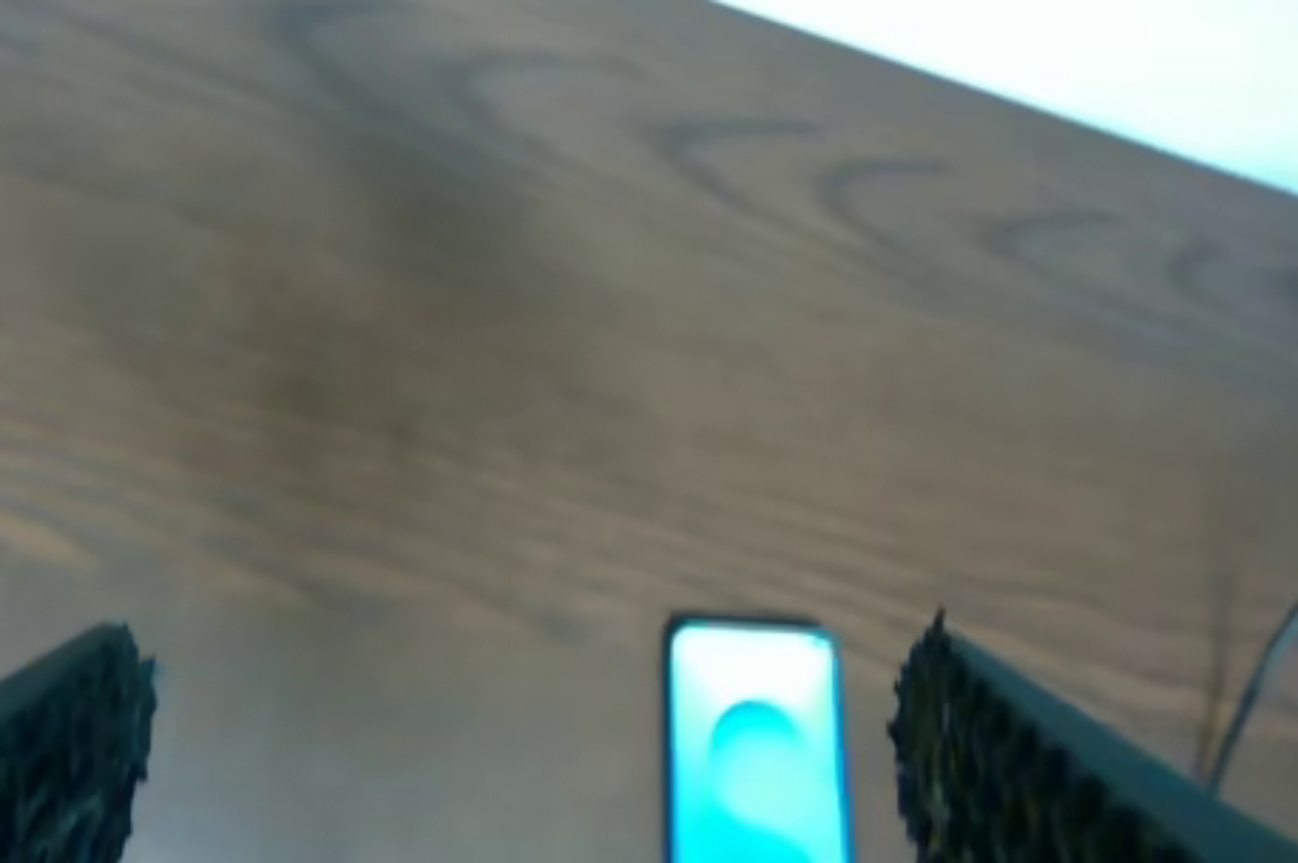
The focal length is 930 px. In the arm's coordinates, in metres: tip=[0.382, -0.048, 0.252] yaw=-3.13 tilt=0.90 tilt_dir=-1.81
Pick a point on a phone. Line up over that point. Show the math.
Phone: at (756, 750)
Going straight down, the gripper lands at: (300, 726)
Gap right in the picture ≈ 0.173 m
Gap up in the picture ≈ -0.006 m
Picture right, in the arm's axes = (cos(yaw), sin(yaw)) = (cos(-3.13), sin(-3.13)) = (-1.000, -0.012)
Picture up, in the arm's axes = (-sin(yaw), cos(yaw)) = (0.012, -1.000)
Move = gap right · picture right + gap up · picture up = 0.173 · (-1.000, -0.012) + (-0.006) · (0.012, -1.000) = (-0.173, 0.004) m
Target = tip + move = (0.382, -0.048) + (-0.173, 0.004) = (0.209, -0.044) m
Length of the move = √((-0.173)² + 0.004²) = 0.173 m
Lined up before moving (within 0.02 m)? 0.173 ≥ 0.02, so no
